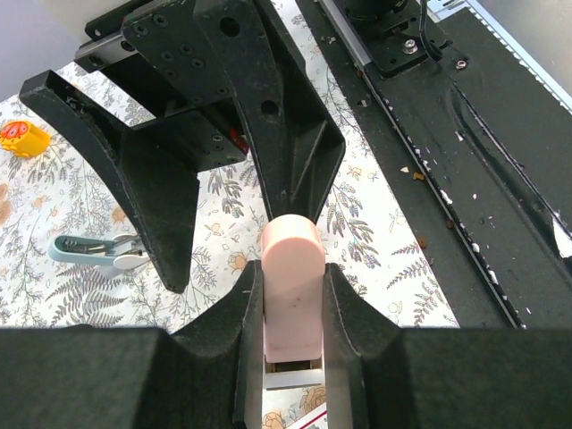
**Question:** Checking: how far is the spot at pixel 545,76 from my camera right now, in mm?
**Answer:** I'd estimate 319 mm.

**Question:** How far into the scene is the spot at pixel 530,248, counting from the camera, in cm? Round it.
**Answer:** I'd estimate 27 cm.

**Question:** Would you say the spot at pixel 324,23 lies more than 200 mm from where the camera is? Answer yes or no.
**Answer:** yes

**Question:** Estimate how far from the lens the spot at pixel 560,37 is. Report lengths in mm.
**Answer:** That's 328 mm.

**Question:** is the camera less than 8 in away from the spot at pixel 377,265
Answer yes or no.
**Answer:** no

